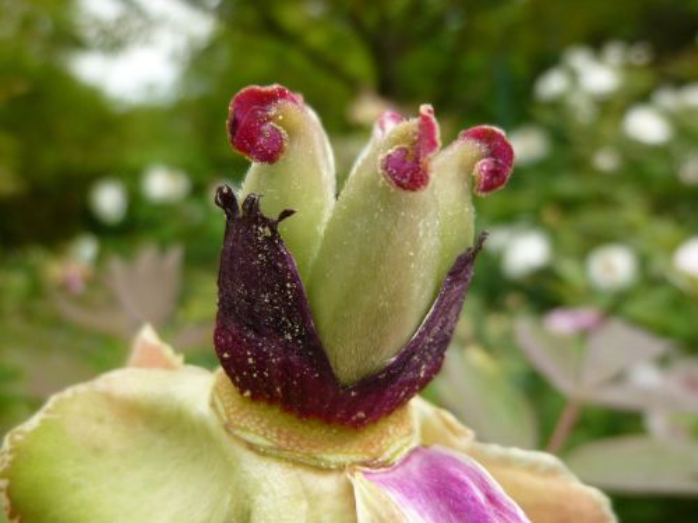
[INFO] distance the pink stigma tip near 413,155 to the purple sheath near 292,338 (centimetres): 1.8
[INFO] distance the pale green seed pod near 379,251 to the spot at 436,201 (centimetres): 0.6
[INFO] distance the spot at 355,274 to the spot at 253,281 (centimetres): 0.8
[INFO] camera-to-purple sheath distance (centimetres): 11.5
